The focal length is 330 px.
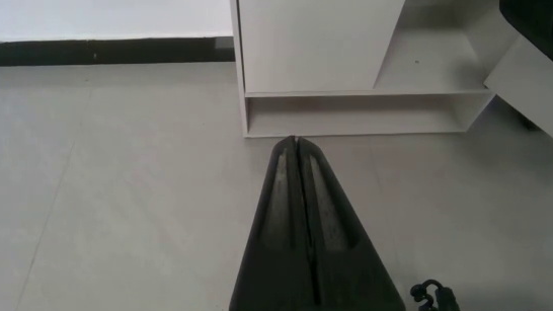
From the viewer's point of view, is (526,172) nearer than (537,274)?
No

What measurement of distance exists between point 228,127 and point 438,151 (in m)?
0.409

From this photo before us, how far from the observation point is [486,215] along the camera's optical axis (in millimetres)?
571

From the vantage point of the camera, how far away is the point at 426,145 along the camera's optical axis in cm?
65.1

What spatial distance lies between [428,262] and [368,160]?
20.2cm

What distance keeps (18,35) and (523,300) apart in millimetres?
1030

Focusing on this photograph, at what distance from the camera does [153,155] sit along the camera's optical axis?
0.614 m

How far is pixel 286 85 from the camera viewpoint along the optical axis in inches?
20.65

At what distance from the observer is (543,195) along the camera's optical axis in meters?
0.598

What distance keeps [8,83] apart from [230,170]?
21.26 inches

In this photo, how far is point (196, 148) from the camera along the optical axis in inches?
24.65

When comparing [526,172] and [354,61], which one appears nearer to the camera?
[354,61]

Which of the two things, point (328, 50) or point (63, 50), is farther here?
point (63, 50)

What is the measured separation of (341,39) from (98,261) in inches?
19.26

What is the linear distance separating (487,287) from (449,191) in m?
0.164

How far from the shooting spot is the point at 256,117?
0.647m

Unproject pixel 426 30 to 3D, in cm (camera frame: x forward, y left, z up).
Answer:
(63.1, -28.1, 23.4)

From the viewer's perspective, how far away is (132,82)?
0.717 m

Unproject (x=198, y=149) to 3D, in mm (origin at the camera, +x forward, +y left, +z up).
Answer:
(625, 149, 12)

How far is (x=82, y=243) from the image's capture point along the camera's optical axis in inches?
20.35

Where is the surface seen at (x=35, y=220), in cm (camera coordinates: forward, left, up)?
(53.7, 40.0, -10.8)
